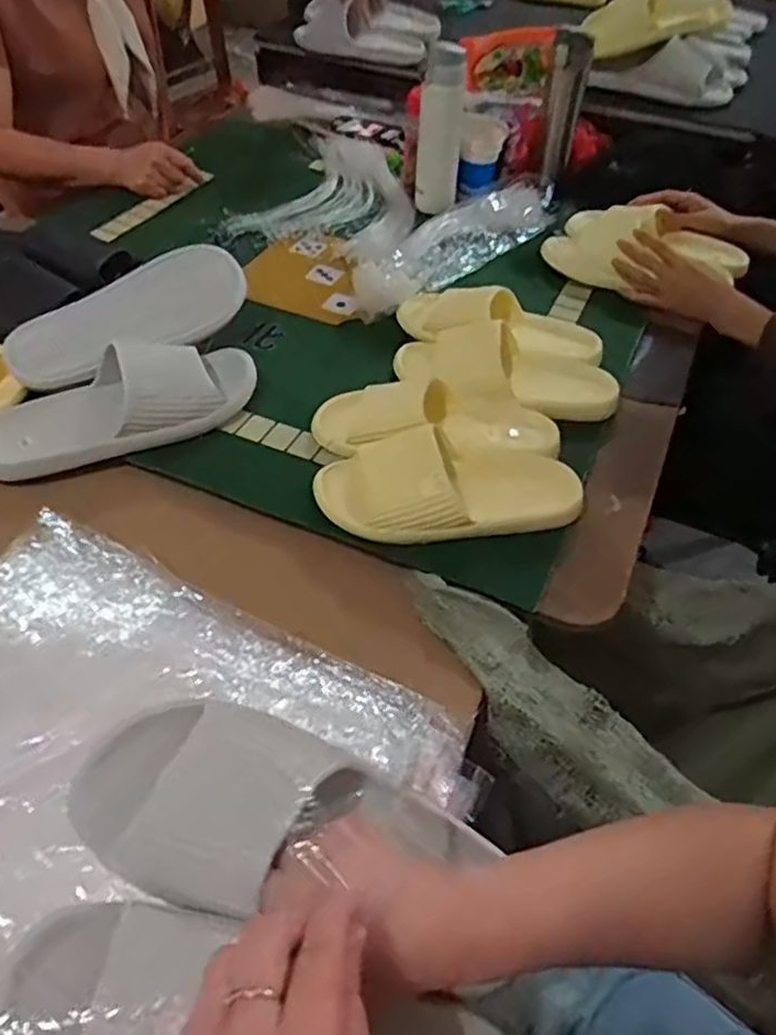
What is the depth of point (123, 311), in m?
0.782
